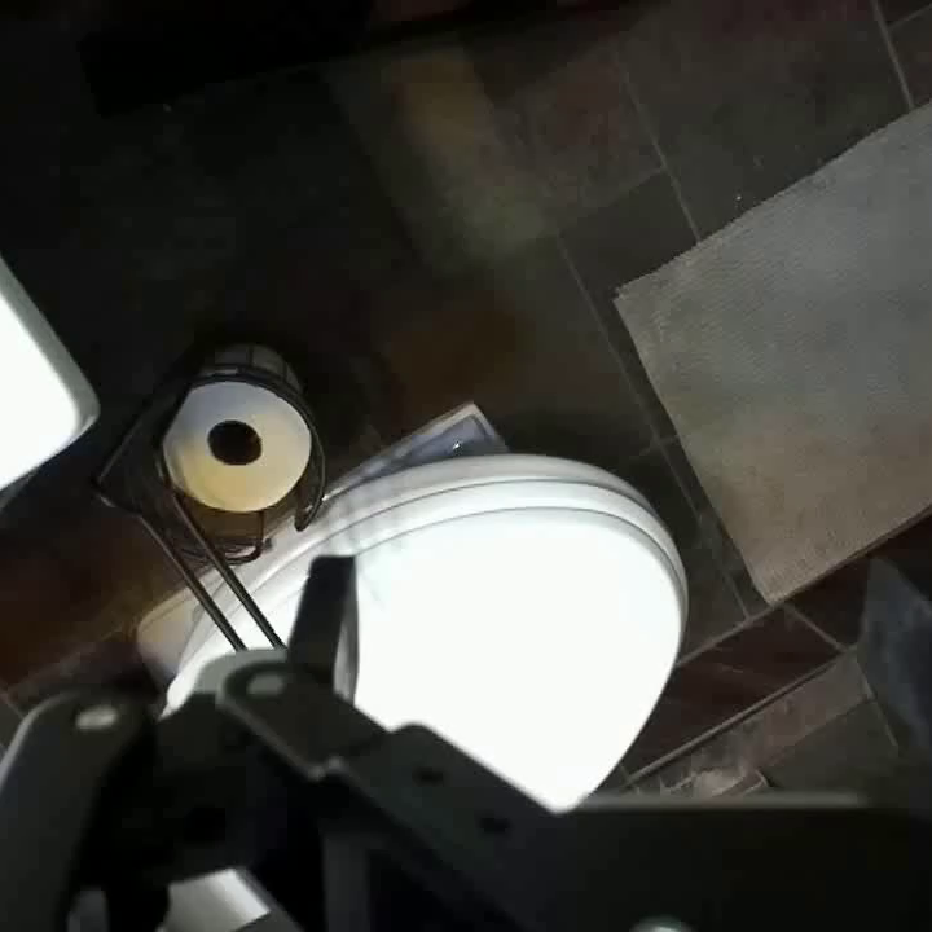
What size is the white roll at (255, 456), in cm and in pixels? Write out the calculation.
Real span ≈ 12.3 cm
Edges: (176, 417), (299, 478)
Span in the image = √((299 − 176)² + (478 − 417)²) = 137 px
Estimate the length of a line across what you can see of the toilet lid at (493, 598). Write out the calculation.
Real span ≈ 33.2 cm
Edges: (325, 518), (663, 680)
Span in the image = √((663 − 325)² + (680 − 518)²) = 375 px
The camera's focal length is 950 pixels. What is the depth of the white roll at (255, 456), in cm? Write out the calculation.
Distance = focal length × real span ÷ span in the image = 950 × 12.3 ÷ 137 = 85.3 cm
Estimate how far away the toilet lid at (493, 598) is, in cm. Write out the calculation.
Distance = focal length × real span ÷ span in the image = 950 × 33.2 ÷ 375 = 84.1 cm
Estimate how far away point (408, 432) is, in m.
1.16
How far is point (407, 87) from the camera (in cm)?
106.7
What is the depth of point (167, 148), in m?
1.05
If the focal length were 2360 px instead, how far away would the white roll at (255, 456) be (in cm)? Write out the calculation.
Distance = focal length × real span ÷ span in the image = 2360 × 12.3 ÷ 137 = 211.9 cm
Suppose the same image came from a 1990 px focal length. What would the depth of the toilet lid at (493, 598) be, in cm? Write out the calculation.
Distance = focal length × real span ÷ span in the image = 1990 × 33.2 ÷ 375 = 176.2 cm
